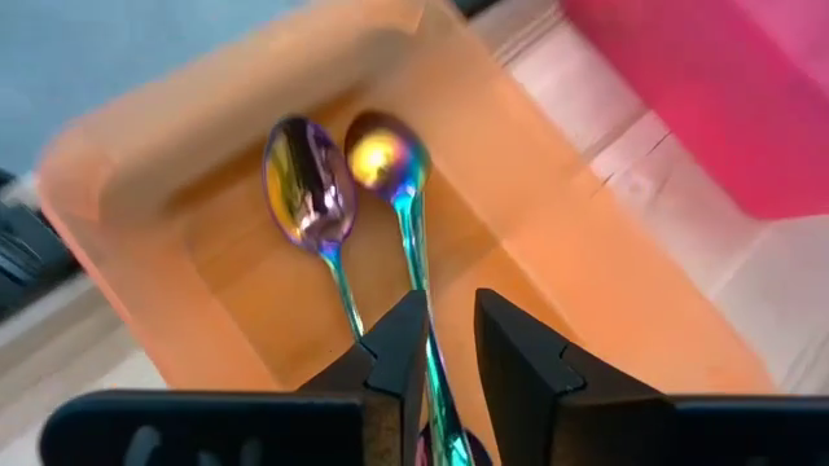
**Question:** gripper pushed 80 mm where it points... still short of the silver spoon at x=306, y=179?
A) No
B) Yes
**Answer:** A)

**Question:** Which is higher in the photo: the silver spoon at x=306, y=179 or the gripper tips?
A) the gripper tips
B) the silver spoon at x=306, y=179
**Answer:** B)

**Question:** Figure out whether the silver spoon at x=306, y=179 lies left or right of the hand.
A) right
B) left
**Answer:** B)

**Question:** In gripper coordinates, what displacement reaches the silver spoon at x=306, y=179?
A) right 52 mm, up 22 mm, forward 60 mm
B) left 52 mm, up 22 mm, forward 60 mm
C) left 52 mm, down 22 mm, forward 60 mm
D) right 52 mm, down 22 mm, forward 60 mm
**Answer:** B)

